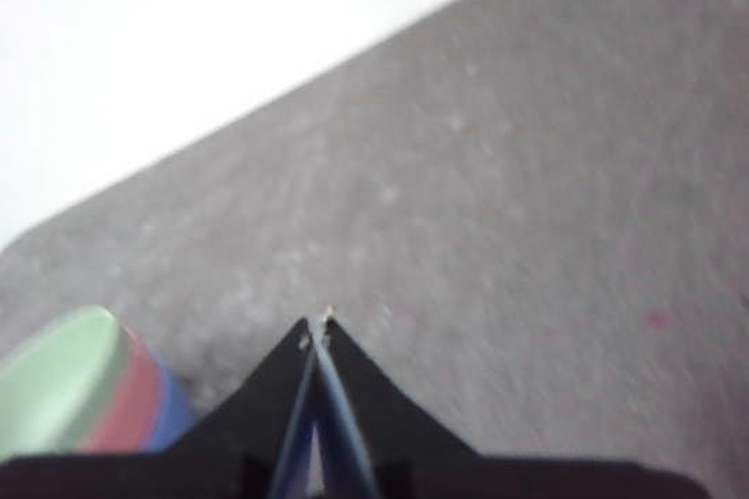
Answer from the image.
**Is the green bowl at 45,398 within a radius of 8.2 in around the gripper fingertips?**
No

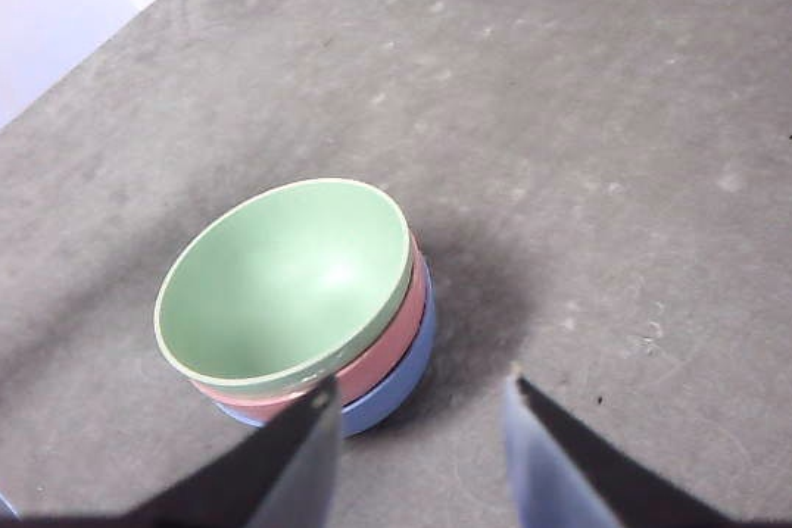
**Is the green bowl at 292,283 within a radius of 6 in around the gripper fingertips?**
No

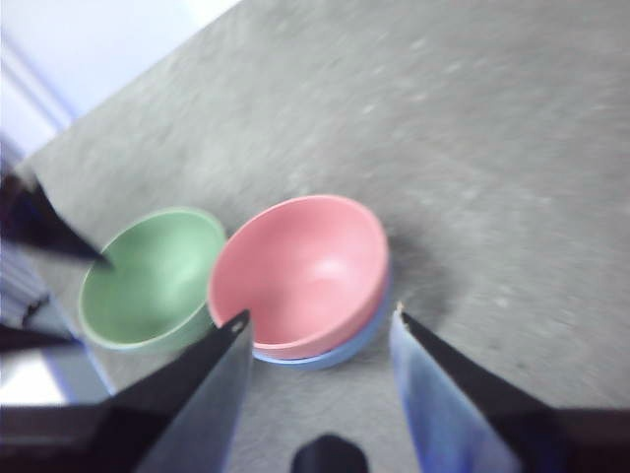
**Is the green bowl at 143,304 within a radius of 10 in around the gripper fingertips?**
No

